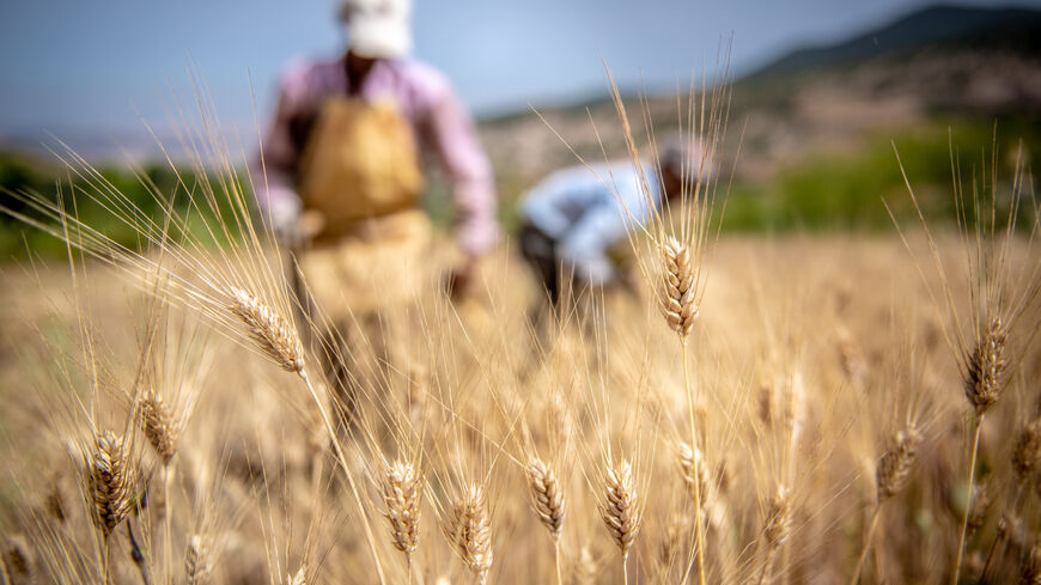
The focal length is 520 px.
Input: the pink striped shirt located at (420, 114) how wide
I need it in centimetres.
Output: 48 cm
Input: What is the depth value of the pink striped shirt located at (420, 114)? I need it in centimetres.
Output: 115 cm
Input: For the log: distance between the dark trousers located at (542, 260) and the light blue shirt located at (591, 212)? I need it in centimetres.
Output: 30 cm
